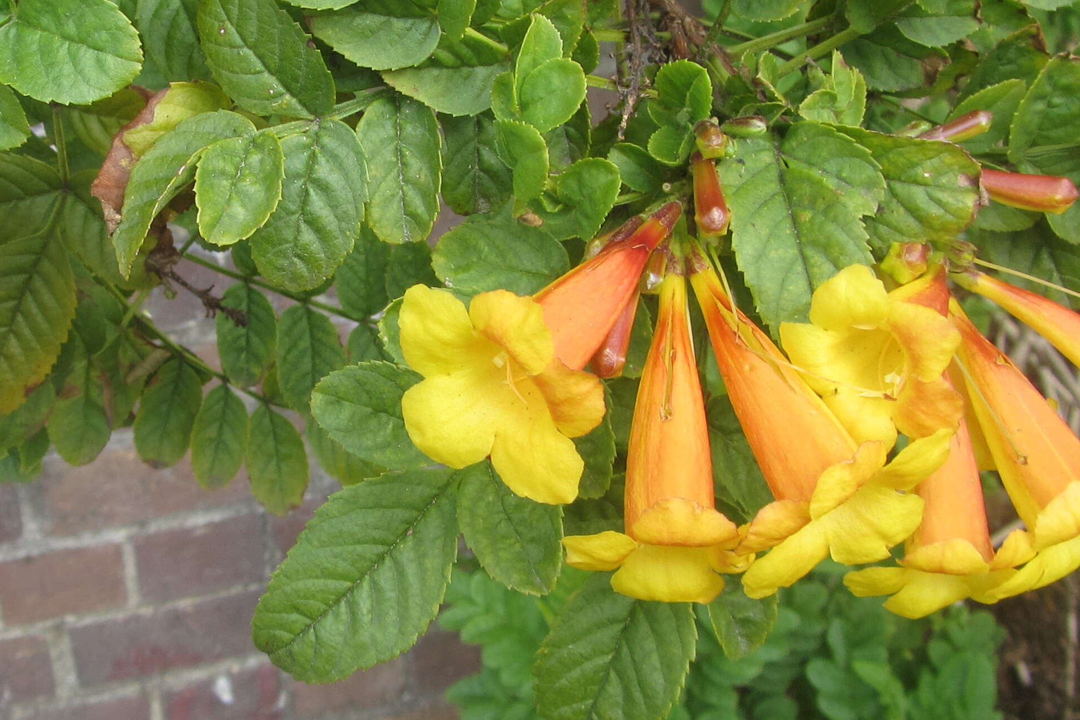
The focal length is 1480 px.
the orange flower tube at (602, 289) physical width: 13 millimetres
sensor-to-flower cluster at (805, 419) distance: 271 millimetres
